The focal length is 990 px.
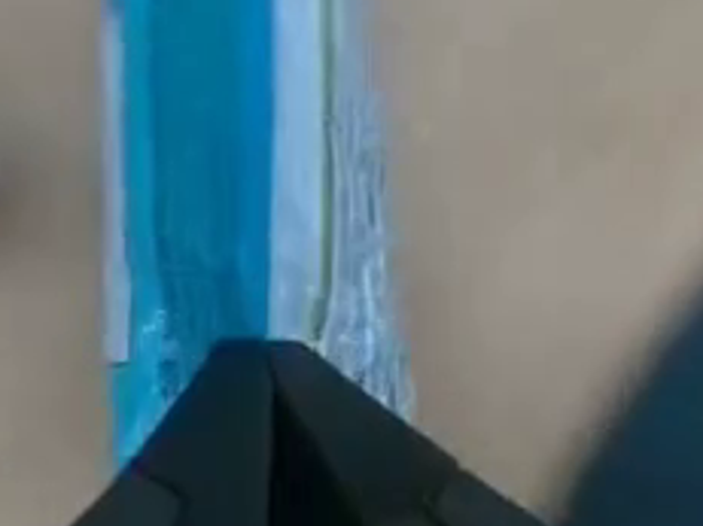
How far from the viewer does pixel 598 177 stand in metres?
0.15

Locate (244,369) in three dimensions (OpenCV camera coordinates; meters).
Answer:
(-0.011, 0.011, 0.097)

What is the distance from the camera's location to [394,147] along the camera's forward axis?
5.70 inches

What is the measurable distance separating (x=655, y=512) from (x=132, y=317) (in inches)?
2.98

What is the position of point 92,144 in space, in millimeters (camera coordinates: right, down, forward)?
(-39, -18, 142)

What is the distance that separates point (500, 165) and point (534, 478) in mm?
44

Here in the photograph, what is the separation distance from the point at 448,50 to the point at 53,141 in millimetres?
59

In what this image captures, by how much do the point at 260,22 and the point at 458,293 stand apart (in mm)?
49

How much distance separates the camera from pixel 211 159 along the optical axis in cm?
11.8

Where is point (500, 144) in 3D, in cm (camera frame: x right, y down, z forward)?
(2.0, -1.7, 14.6)

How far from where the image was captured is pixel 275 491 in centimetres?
9.1

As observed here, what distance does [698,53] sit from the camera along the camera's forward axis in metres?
0.15

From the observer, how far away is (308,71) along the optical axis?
0.12 m

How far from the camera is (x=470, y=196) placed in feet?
0.47

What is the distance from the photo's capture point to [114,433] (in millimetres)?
127

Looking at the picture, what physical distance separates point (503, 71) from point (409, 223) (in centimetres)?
2.6

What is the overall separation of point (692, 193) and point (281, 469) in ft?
0.27

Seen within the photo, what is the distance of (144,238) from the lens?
0.394 ft
